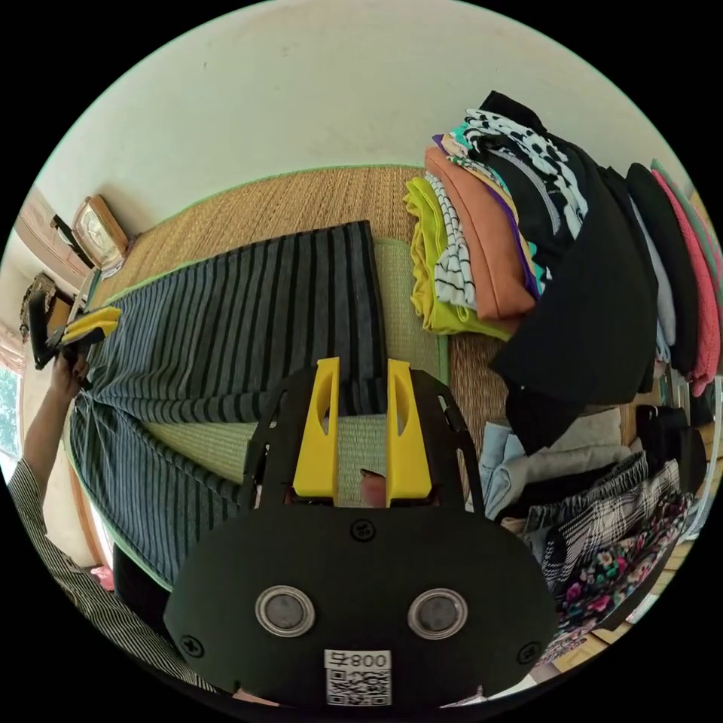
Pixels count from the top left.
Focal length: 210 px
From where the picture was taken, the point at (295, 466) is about 6.4 centimetres away.
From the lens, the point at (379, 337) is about 20.5 centimetres away.
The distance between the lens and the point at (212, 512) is 17.4 centimetres.
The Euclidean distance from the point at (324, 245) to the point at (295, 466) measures 26.0 centimetres.
